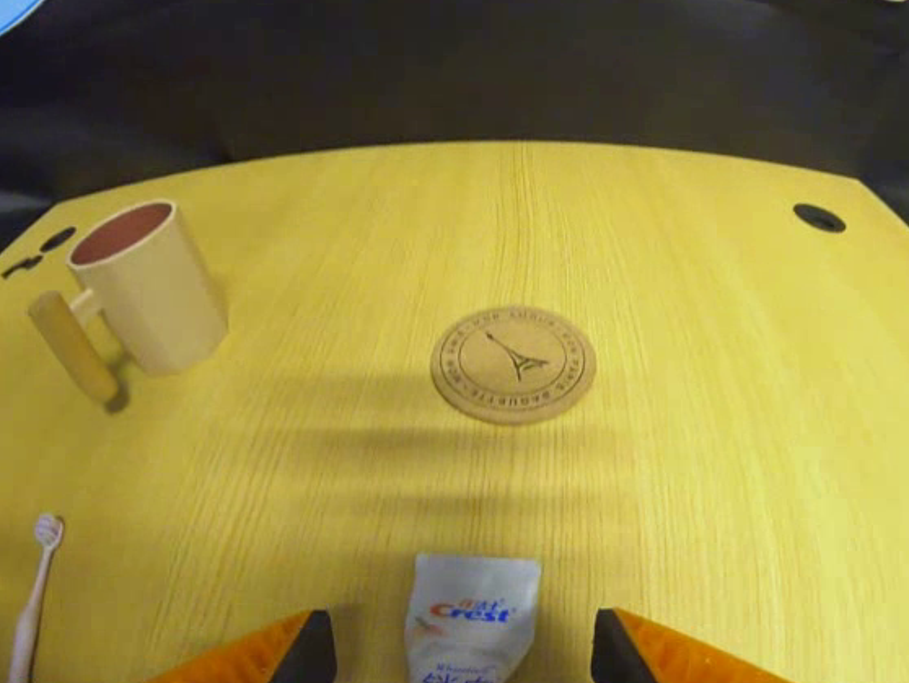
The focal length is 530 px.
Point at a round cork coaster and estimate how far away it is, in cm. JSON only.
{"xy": [513, 364], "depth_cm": 29.2}
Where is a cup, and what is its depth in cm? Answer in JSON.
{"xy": [149, 287], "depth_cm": 25.2}
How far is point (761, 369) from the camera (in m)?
0.277
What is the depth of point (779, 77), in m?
0.360
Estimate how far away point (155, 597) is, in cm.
20.3
